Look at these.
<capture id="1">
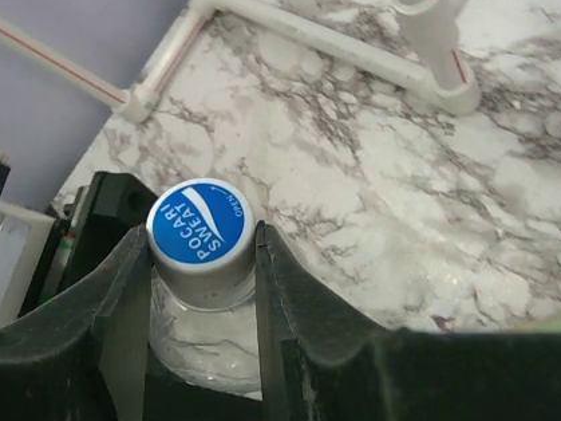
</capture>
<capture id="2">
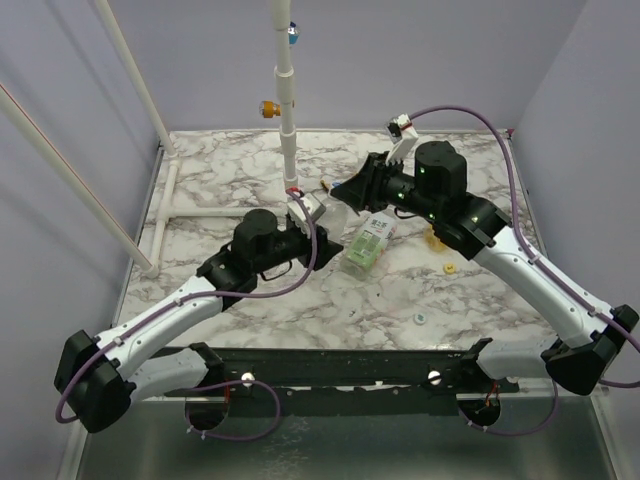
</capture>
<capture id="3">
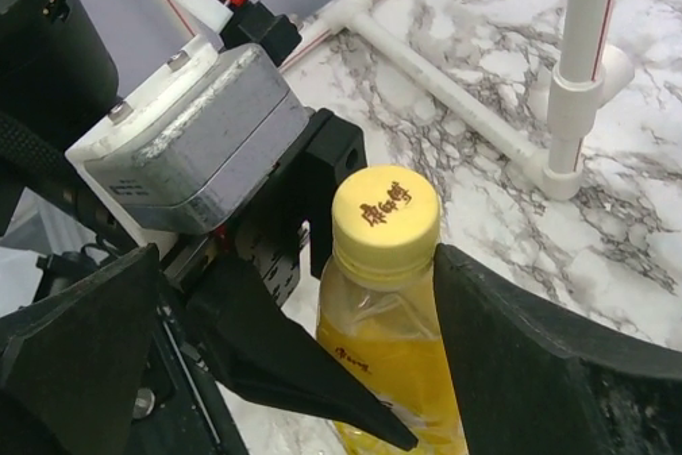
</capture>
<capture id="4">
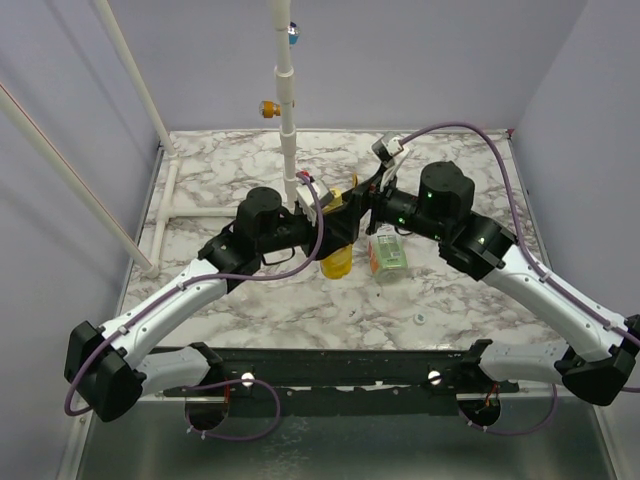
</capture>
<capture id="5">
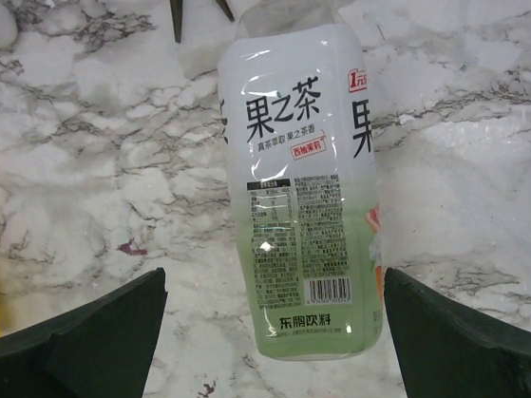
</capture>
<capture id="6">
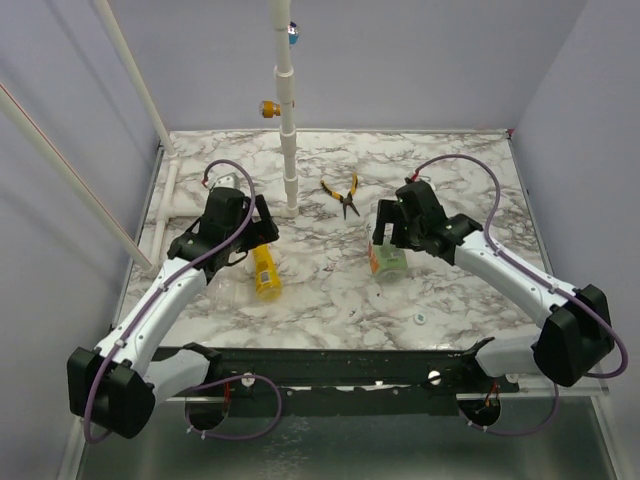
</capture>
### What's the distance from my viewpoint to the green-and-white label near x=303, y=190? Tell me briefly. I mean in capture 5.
About 19.0cm from the camera.

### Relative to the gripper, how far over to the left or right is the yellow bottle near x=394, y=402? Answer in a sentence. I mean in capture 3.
That's 3.6cm to the right.

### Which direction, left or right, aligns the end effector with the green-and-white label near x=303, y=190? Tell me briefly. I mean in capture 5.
Going by the photo, right.

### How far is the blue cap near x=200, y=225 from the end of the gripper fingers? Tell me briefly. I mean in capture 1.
Approximately 1.4cm.

